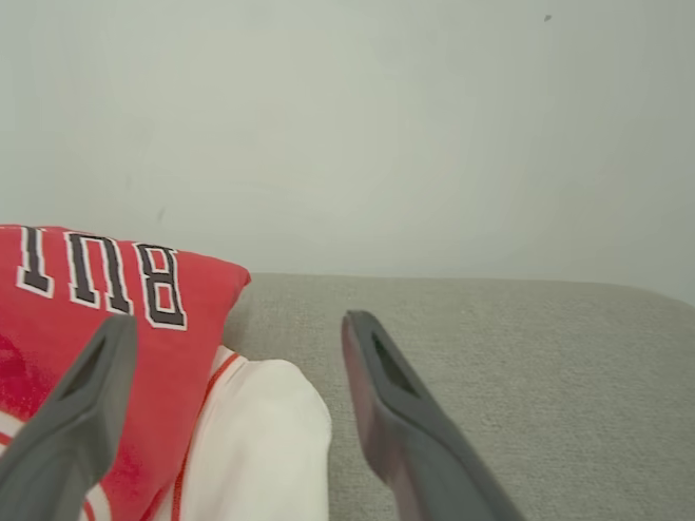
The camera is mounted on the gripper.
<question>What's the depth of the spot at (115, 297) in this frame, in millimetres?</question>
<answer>The spot at (115, 297) sits about 203 mm away.</answer>
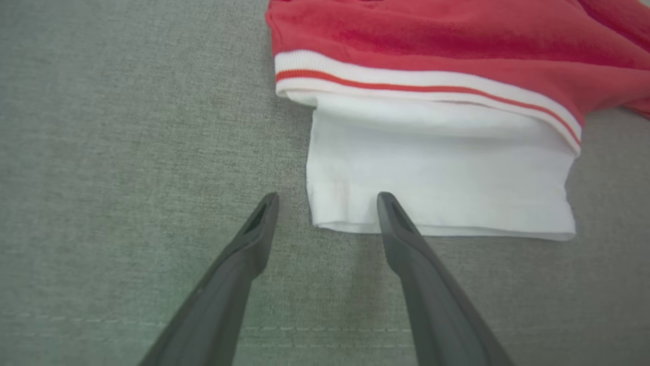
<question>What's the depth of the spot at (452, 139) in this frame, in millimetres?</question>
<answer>The spot at (452, 139) sits about 115 mm away.</answer>
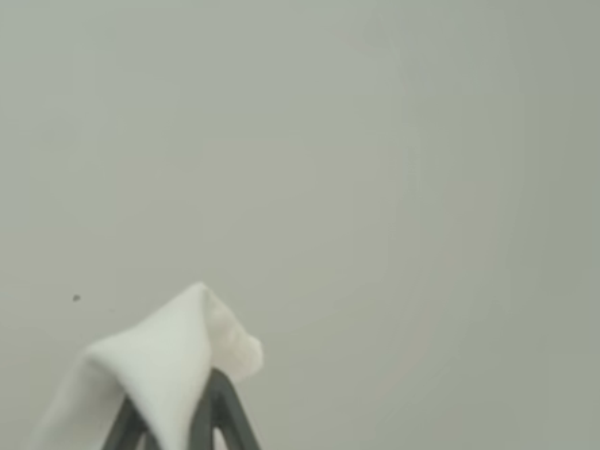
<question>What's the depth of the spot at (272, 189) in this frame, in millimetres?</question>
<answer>The spot at (272, 189) sits about 540 mm away.</answer>
